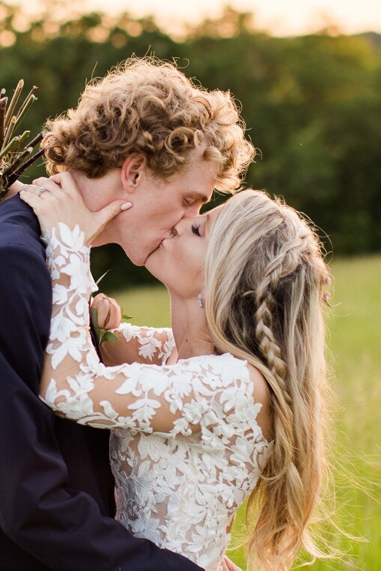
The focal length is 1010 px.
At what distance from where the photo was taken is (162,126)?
2796mm

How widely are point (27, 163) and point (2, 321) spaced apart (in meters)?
0.73

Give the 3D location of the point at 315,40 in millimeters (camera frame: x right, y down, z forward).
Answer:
(4187, -8278, 33967)

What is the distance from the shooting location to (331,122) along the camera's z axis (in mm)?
32163

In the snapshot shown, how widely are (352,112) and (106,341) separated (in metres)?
30.3

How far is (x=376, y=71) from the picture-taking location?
34.2 metres

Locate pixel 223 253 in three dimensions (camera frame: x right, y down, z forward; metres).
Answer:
(0.09, -0.09, 2.91)

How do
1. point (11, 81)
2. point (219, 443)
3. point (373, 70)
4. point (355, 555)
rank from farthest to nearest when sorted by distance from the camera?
1. point (373, 70)
2. point (11, 81)
3. point (355, 555)
4. point (219, 443)

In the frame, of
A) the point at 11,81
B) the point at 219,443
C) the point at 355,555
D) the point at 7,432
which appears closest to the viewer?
the point at 7,432

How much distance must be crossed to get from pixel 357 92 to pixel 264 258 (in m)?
31.7

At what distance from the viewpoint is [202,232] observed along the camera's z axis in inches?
119

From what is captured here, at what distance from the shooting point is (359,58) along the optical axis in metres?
35.5

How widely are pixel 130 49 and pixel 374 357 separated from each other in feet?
52.5

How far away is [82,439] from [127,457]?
20 cm

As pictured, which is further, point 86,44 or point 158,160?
point 86,44

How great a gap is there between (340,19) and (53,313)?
112ft

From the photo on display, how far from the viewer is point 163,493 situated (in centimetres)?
283

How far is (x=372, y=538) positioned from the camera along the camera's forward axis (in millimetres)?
5883

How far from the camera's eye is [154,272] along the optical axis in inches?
124

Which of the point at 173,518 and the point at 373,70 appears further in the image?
the point at 373,70

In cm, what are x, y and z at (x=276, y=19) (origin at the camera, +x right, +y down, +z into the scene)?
(276, -859, 3243)

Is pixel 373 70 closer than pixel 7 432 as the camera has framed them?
No

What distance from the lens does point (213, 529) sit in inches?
113
